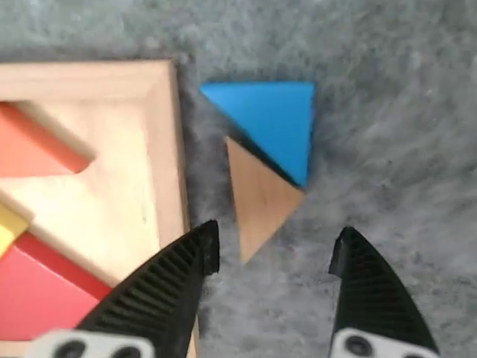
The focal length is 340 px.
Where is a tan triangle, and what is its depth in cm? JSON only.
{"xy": [265, 199], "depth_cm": 11.5}
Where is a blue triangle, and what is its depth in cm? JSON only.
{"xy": [272, 111], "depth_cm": 10.4}
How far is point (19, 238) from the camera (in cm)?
12.6
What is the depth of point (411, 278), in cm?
13.7
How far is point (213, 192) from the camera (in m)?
0.12
